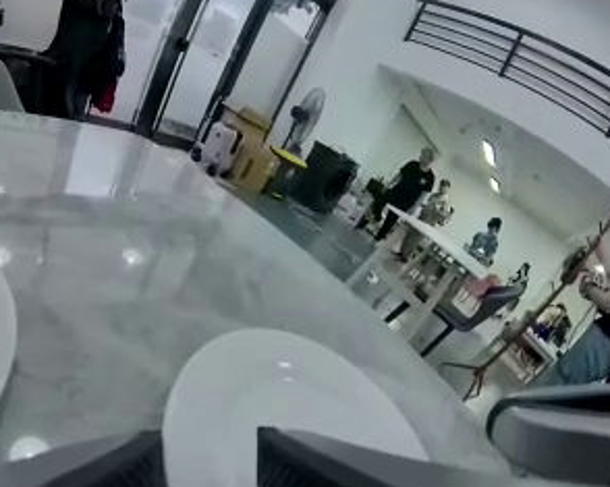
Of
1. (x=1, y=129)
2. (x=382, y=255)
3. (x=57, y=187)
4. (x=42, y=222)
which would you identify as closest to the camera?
(x=42, y=222)

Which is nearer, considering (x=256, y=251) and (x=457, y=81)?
(x=256, y=251)

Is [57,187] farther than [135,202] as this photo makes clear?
No

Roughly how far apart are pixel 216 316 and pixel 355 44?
16.203 ft

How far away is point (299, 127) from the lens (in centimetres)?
414.3

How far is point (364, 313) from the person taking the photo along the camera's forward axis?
0.312 m

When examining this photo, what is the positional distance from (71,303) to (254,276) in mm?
146

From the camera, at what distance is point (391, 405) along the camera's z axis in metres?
0.185

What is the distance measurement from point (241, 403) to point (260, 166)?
3.471m

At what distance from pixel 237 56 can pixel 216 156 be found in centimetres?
133.7

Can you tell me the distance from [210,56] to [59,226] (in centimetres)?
376.8

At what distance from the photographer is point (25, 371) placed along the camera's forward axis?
0.078m

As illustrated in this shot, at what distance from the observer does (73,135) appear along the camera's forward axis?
301mm

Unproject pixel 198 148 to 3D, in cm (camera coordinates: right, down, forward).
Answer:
(-116.3, -111.6, 337.7)

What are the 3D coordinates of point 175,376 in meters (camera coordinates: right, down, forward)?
(-0.056, 0.060, 0.123)

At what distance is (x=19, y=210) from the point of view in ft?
0.481

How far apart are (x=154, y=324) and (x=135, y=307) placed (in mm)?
14

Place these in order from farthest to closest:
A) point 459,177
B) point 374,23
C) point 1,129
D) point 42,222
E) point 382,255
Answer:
point 459,177 → point 374,23 → point 382,255 → point 1,129 → point 42,222

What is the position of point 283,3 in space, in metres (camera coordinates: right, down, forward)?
(-0.094, -2.945, 3.456)

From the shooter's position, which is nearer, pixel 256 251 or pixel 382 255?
pixel 256 251

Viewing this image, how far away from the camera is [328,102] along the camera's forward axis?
443.9 centimetres

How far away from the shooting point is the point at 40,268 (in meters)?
0.122

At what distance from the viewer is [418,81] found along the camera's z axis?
471.7 centimetres
